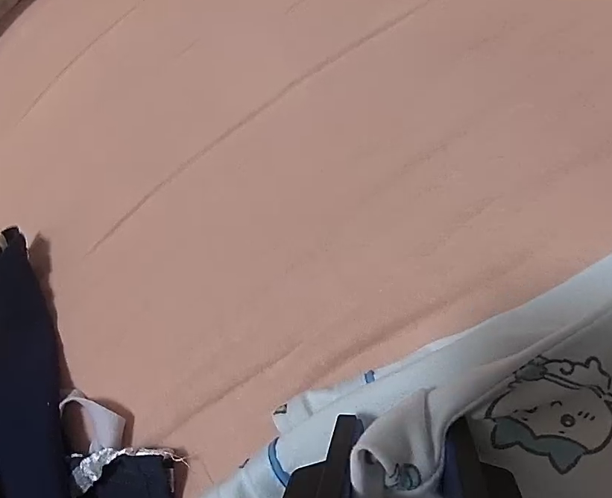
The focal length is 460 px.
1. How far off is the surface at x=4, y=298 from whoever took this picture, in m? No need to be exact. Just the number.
0.21
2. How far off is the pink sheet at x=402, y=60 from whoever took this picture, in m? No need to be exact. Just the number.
0.19
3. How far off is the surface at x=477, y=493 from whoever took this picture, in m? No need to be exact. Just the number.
0.07
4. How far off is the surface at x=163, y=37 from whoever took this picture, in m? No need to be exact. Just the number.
0.27
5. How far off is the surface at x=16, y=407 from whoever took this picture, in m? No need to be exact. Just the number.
0.18
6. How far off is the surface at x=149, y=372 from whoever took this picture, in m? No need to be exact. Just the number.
0.19
